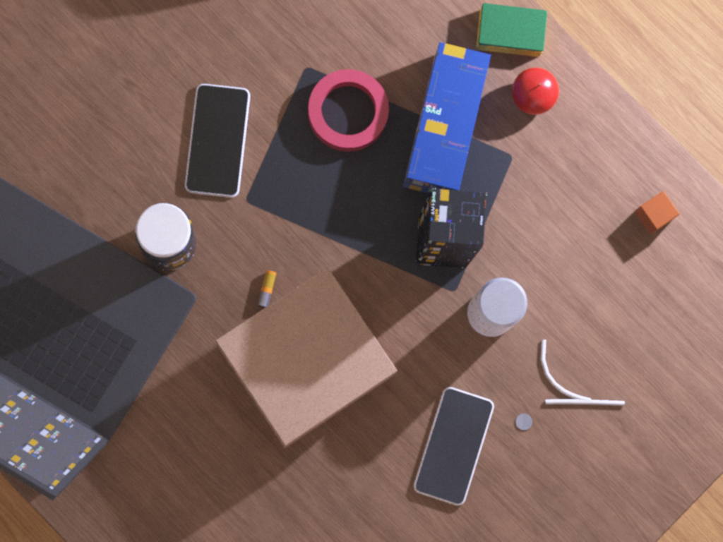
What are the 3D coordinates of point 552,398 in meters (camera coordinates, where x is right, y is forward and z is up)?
(0.262, 2.315, -0.175)

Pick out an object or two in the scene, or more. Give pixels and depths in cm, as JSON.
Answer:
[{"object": "box", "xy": [451, 228], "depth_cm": 213.8}, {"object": "sponge", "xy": [511, 29], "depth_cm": 235.3}]

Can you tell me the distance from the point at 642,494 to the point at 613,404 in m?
0.129

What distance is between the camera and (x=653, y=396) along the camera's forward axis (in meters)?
2.323

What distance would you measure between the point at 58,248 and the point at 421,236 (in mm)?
495

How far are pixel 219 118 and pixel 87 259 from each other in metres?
0.267

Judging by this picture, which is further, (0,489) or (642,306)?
(0,489)

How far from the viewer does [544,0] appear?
3.296m

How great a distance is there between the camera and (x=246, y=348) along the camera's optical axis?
7.260 ft

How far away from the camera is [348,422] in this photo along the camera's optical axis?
2296 mm

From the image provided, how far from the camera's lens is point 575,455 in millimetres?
2306

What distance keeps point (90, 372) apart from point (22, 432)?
15.2 cm

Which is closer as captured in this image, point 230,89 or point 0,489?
point 230,89

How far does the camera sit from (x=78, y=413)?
2.268 meters

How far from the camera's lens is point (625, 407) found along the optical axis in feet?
7.606

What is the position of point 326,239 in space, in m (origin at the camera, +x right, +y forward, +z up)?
(-0.048, 2.331, 0.043)

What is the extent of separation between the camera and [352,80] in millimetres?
2340
